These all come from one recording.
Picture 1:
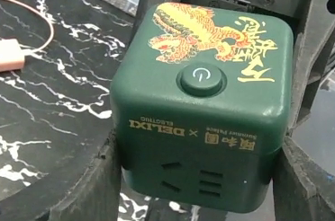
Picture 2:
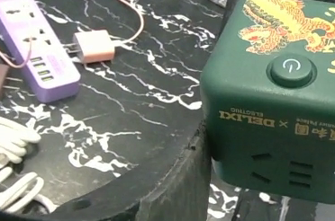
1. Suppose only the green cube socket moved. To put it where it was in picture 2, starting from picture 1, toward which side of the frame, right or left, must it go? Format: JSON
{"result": "right"}
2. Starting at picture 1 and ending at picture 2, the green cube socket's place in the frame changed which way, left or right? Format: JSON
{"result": "right"}
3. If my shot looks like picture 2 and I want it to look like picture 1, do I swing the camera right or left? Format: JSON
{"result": "right"}
